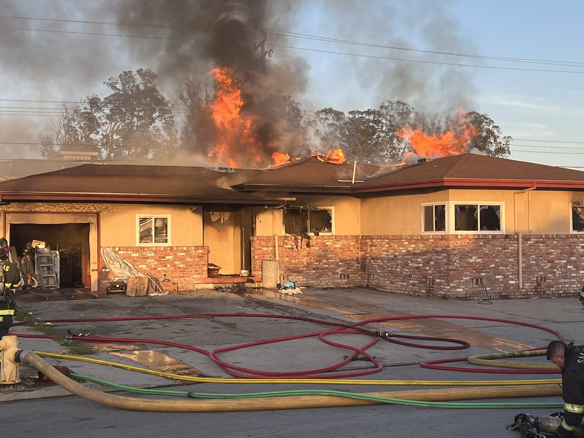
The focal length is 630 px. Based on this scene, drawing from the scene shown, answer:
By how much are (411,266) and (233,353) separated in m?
9.49

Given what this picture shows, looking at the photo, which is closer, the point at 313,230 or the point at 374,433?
the point at 374,433

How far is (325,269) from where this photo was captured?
19938mm

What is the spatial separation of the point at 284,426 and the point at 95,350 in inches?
189

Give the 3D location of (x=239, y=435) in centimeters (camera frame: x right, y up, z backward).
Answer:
(-47, -192, -560)

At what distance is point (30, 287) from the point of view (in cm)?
1794

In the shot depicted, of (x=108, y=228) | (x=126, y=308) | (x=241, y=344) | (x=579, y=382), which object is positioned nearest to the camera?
(x=579, y=382)

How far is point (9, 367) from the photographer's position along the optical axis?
7.21 metres

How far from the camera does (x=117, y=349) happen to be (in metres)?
9.81

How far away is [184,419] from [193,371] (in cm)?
235

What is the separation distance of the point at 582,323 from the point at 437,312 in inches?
121

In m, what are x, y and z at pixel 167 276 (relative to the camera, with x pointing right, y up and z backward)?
(-3.60, -1.67, -18.27)

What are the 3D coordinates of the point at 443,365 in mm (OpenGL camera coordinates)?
(2150, -2074, -8953)

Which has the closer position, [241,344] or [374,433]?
[374,433]

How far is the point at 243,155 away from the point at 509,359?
18070mm

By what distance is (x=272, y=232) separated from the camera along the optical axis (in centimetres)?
1950

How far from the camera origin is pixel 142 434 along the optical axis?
5652 millimetres

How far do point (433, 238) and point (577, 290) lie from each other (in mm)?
4679

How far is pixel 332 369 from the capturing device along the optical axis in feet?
27.1

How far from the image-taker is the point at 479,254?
17016mm

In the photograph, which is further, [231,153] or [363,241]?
[231,153]

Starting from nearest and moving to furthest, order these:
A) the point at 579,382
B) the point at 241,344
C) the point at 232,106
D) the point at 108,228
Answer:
the point at 579,382
the point at 241,344
the point at 108,228
the point at 232,106

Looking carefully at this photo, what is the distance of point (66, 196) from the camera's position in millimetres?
16812
